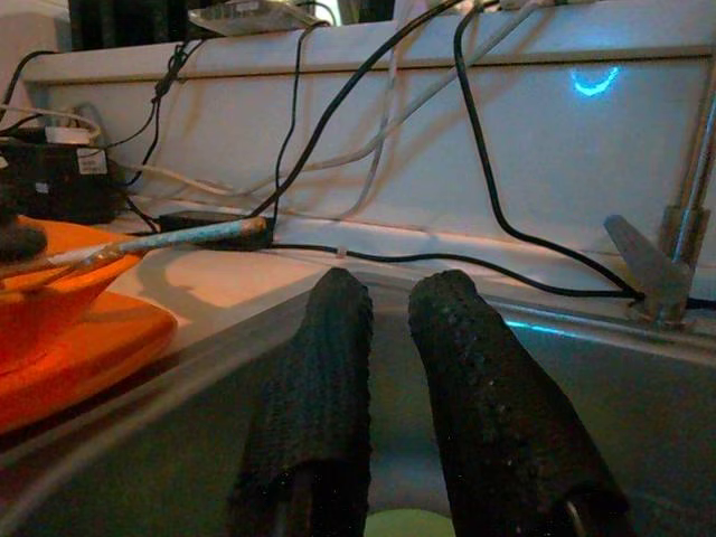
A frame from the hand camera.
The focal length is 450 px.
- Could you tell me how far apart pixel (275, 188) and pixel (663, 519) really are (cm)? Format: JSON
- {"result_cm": 45.3}
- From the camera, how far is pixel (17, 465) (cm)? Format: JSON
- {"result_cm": 17.6}
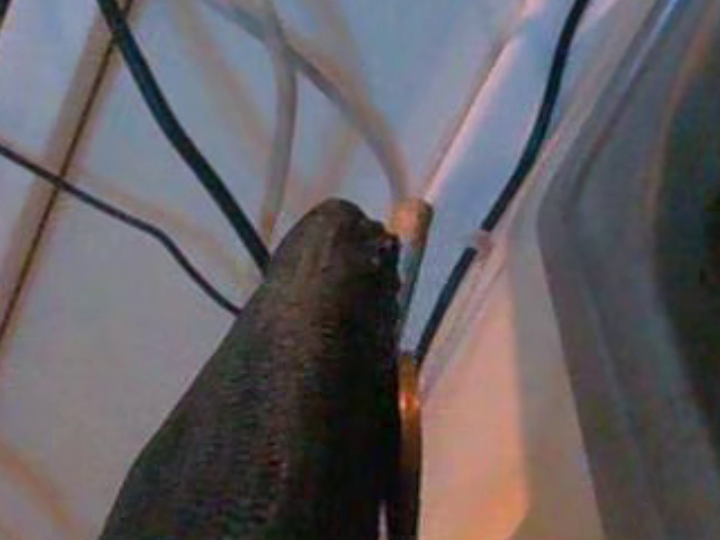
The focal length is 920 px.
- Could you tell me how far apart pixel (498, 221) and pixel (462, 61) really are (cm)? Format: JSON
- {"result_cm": 7.6}
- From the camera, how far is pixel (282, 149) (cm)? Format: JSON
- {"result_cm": 37.7}
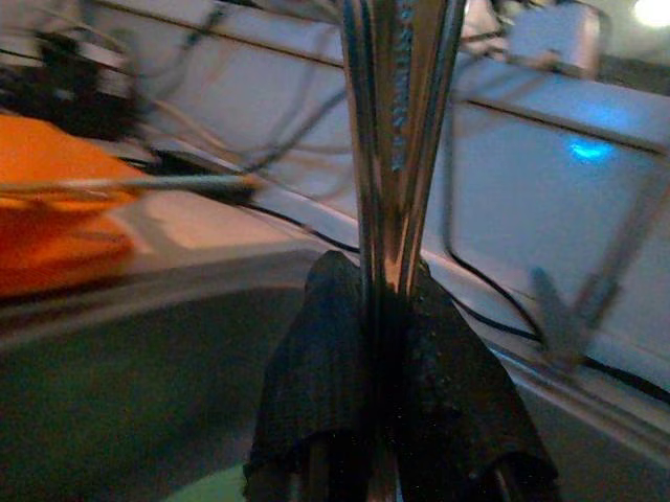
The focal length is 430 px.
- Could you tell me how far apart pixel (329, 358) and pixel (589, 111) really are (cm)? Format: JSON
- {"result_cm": 37.7}
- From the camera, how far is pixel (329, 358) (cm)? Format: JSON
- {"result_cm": 6.1}
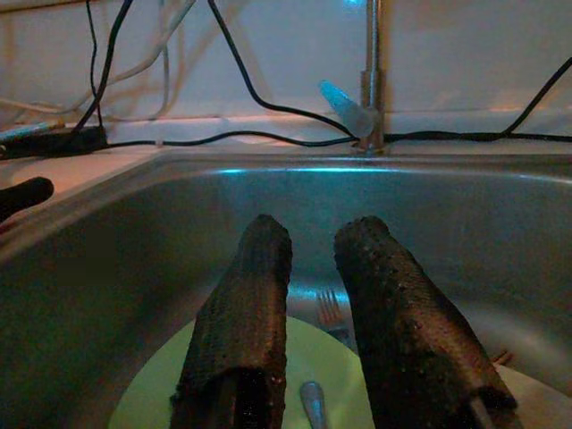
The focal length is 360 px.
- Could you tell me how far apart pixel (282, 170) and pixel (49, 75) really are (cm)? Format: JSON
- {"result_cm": 39.8}
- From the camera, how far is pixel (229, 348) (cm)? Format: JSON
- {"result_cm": 5.9}
